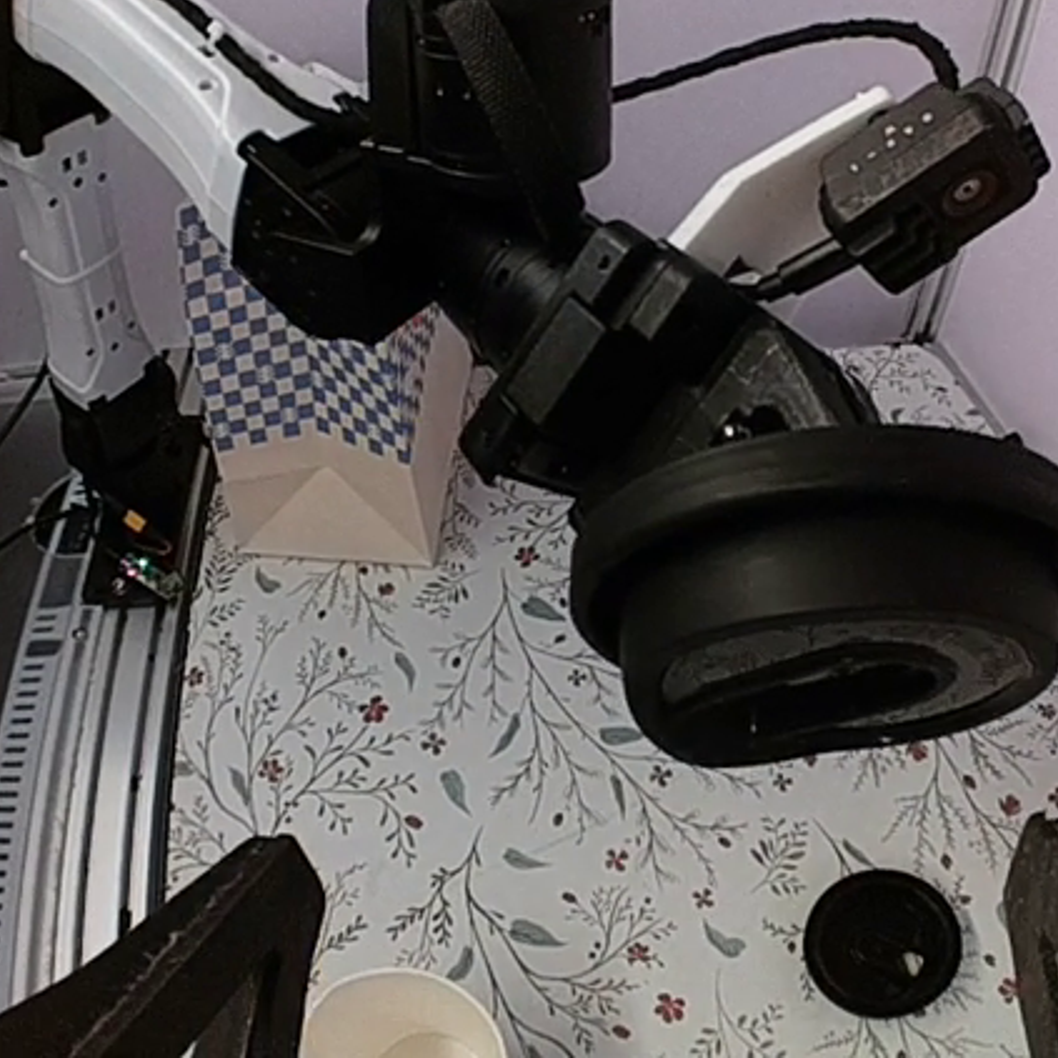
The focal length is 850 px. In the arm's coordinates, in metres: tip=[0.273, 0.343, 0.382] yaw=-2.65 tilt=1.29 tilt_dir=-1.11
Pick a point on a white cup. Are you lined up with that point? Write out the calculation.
White cup: at (378, 1014)
Going straight down, the gripper lands: below the picture
Offset right in the picture: about -0.093 m
Offset up in the picture: about 0.035 m
Picture right, in the arm's axes = (cos(yaw), sin(yaw)) = (cos(-2.65), sin(-2.65)) = (-0.882, -0.472)
Picture up, in the arm's axes = (-sin(yaw), cos(yaw)) = (0.472, -0.882)
Move = offset right * picture right + offset up * picture up = -0.093 * (-0.882, -0.472) + 0.035 * (0.472, -0.882) = (0.099, 0.013) m
Goal = tip + move = (0.273, 0.343) + (0.099, 0.013) = (0.372, 0.356) m
Distance to move = sqrt(0.099^2 + 0.013^2) = 0.100 m
Lined up (within 0.02 m)? 0.100 >= 0.02, so no
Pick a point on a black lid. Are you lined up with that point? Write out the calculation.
Black lid: at (884, 946)
Going straight down, the gripper lands: below the picture
Offset right in the picture: about 0.169 m
Offset up in the picture: about 0.090 m
Picture right, in the arm's axes = (cos(yaw), sin(yaw)) = (cos(-2.65), sin(-2.65)) = (-0.882, -0.472)
Picture up, in the arm's axes = (-sin(yaw), cos(yaw)) = (0.472, -0.882)
Move = offset right * picture right + offset up * picture up = 0.169 * (-0.882, -0.472) + 0.090 * (0.472, -0.882) = (-0.107, -0.159) m
Goal = tip + move = (0.273, 0.343) + (-0.107, -0.159) = (0.166, 0.184) m
Distance to move = sqrt((-0.107)^2 + (-0.159)^2) = 0.192 m
Lined up (within 0.02 m)? 0.192 >= 0.02, so no
